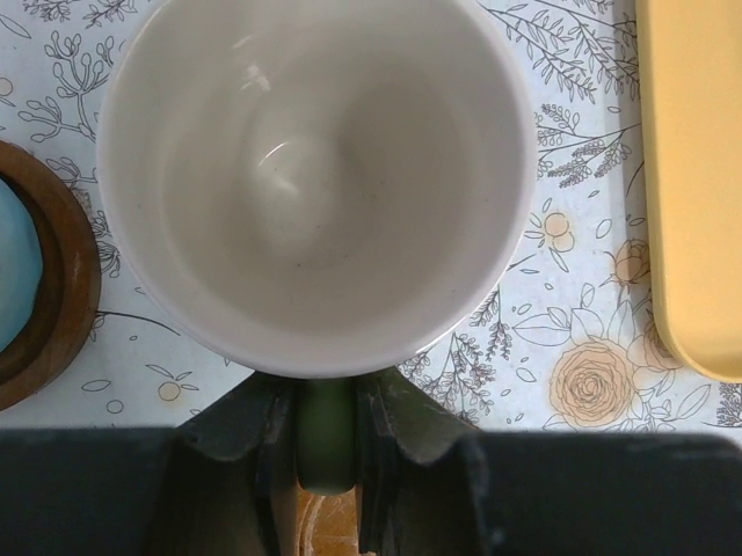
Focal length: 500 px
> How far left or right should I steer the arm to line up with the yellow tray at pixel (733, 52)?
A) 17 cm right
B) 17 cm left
A)
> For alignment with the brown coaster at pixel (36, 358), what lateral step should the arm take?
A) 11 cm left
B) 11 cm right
A)
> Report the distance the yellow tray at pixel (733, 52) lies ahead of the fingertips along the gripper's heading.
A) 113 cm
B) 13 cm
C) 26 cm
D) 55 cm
B)
